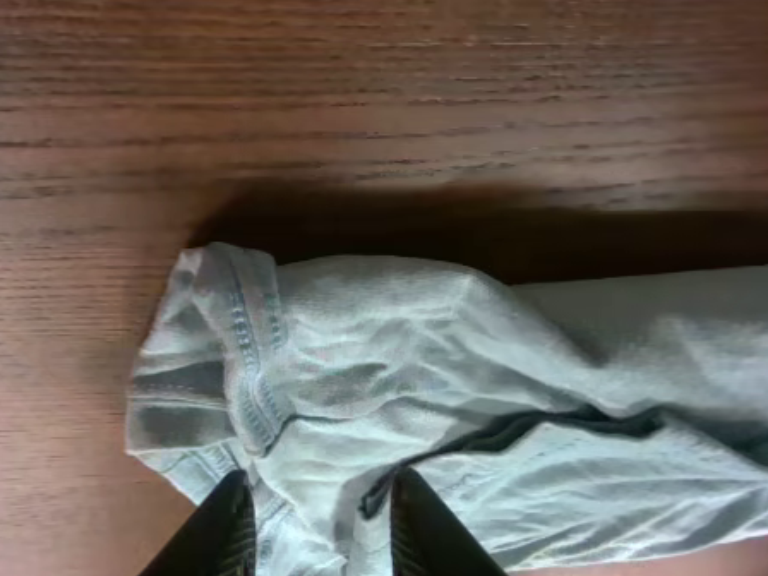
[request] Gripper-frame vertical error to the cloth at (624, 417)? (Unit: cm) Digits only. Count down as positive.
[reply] 2.3
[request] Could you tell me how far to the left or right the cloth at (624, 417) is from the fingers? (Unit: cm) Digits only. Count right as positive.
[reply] 8.2
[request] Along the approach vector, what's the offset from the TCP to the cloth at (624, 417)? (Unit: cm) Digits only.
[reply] 5.2
